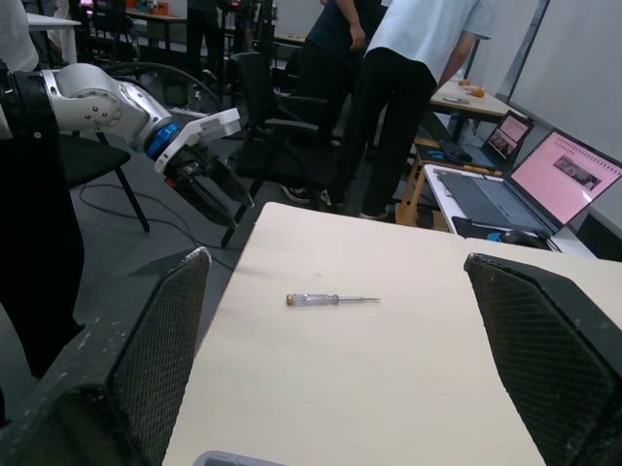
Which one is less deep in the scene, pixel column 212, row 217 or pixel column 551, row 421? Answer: Pixel column 551, row 421
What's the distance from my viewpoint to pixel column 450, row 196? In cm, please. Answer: 109.4 centimeters
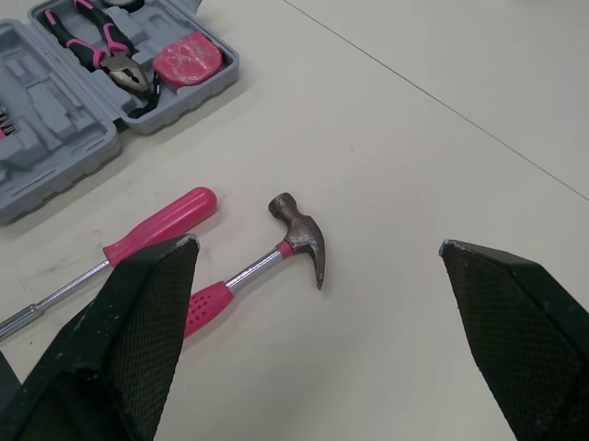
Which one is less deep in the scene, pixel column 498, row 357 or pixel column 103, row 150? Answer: Pixel column 498, row 357
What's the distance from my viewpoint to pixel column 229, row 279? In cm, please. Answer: 25.0 centimeters
